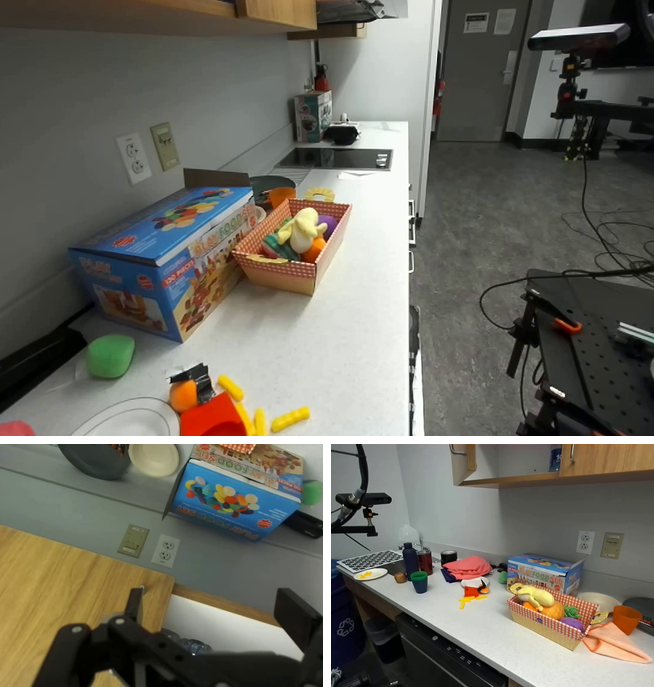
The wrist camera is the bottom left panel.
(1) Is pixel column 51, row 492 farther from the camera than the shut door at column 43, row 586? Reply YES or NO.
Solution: YES.
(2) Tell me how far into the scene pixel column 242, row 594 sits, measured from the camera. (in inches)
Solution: 29.3 in.
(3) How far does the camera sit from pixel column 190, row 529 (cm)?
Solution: 82.5 cm.
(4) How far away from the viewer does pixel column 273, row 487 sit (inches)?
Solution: 22.5 in.
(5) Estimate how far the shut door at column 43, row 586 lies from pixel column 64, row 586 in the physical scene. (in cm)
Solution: 2.6 cm.
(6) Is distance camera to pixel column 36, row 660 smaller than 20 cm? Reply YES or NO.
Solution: NO.
